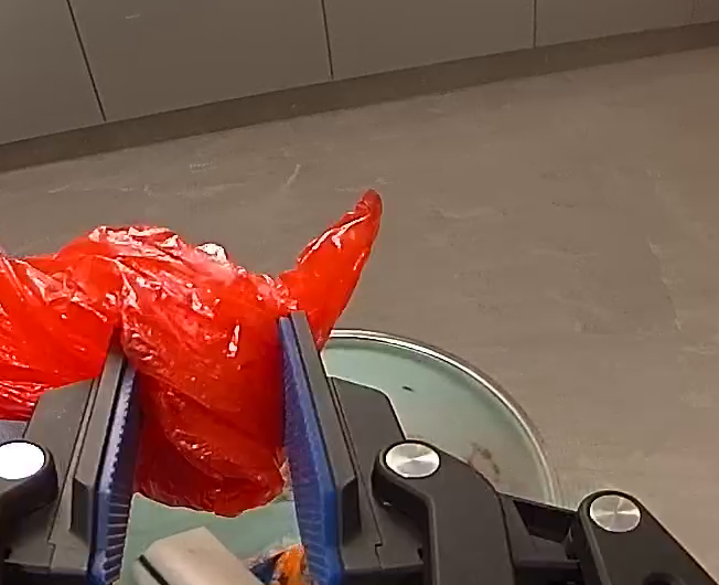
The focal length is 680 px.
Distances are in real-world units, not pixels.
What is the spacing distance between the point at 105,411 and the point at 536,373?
79.3 cm

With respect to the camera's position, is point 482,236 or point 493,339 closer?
point 493,339

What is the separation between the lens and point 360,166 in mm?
1140

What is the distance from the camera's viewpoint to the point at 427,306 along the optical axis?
3.034 feet

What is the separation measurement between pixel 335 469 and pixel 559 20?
1.296 meters

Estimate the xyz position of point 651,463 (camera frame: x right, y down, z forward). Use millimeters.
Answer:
(343, 205, 725)

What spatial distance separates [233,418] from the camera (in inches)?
4.23

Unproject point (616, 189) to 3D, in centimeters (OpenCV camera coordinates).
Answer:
(42.6, -14.9, 105.2)

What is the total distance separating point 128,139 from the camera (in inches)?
47.10

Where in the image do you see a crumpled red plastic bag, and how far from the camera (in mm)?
(94, 325), 108 mm

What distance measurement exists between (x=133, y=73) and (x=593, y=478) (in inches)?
37.87

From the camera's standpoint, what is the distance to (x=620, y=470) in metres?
0.724

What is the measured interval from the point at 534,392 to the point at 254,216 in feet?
1.716

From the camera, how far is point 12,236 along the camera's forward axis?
1069 millimetres

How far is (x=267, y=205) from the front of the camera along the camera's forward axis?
42.90 inches

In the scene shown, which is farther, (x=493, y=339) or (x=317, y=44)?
(x=317, y=44)

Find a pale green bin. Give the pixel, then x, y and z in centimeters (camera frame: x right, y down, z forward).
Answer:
(491, 434), at (7.2, 7.6, 35.4)

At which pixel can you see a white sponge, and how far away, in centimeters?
[203, 582], 31.7 centimeters

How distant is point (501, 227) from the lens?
3.342ft

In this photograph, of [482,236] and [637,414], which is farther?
[482,236]
